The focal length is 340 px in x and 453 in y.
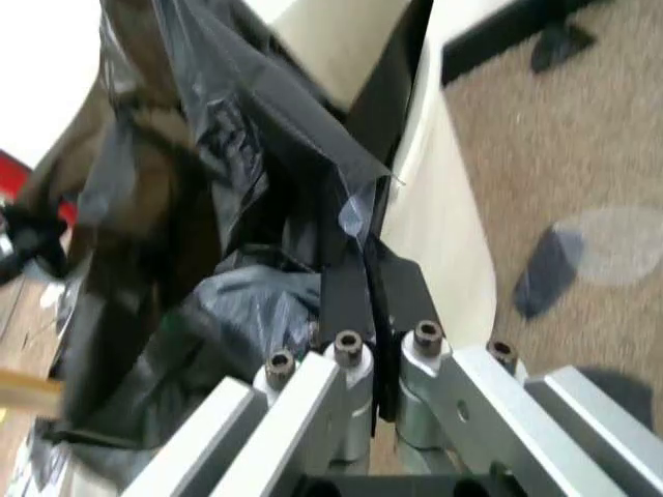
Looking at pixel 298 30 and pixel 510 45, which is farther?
pixel 510 45

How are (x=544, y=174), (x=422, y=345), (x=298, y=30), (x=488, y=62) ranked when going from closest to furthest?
(x=422, y=345), (x=298, y=30), (x=544, y=174), (x=488, y=62)

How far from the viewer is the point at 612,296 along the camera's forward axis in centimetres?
30.6

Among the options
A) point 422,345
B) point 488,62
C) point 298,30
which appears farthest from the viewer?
point 488,62

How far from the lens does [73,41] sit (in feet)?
1.703

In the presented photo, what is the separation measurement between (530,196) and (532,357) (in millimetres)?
143

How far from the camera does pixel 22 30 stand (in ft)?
1.686

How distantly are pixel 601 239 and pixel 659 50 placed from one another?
0.174m

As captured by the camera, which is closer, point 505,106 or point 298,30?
point 298,30

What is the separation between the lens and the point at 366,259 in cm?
12.5

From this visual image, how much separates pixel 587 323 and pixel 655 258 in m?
0.067

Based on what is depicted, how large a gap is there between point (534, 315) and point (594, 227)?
87 mm

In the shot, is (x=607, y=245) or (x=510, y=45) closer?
(x=607, y=245)

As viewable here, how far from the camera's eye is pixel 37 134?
668mm

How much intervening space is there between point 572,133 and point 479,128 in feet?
0.359

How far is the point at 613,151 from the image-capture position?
349 mm

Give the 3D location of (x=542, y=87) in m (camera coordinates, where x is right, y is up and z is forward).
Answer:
(0.273, 0.154, 0.421)

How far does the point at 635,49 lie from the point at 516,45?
0.128 metres

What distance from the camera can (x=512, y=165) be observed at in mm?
414

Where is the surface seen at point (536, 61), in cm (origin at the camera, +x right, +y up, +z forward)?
(27.5, 18.4, 43.6)

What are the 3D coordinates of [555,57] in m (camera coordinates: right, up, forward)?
(0.290, 0.182, 0.421)

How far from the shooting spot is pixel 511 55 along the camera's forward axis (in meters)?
0.461

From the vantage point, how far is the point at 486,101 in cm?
46.6
